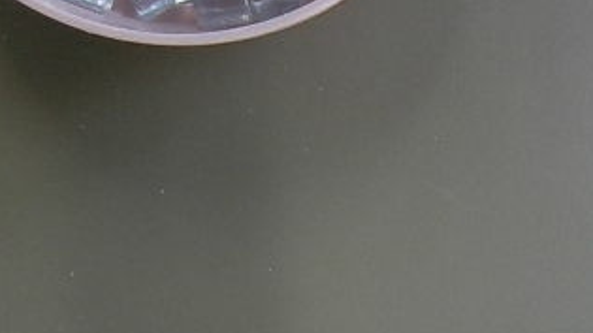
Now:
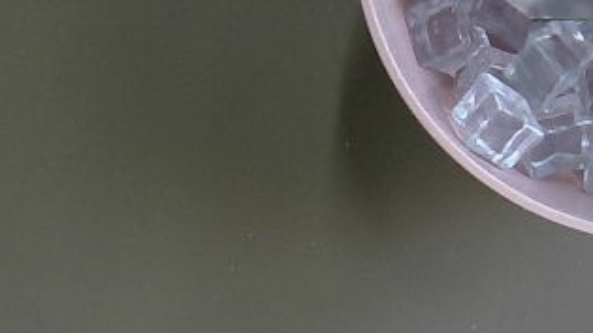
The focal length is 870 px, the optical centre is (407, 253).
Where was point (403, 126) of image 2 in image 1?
hidden
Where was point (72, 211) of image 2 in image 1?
out of view
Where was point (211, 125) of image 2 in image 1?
out of view
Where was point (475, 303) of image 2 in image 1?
[160, 167]
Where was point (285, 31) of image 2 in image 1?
out of view
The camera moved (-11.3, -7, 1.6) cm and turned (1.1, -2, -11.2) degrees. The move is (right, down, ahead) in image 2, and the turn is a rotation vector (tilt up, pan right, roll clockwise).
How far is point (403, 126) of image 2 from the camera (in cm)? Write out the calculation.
Match in image 1: hidden, so can't triangulate
Depth by eye ≈ 36.3 cm
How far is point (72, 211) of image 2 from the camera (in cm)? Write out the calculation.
Match in image 1: out of view, so can't triangulate
Depth by eye ≈ 37.1 cm
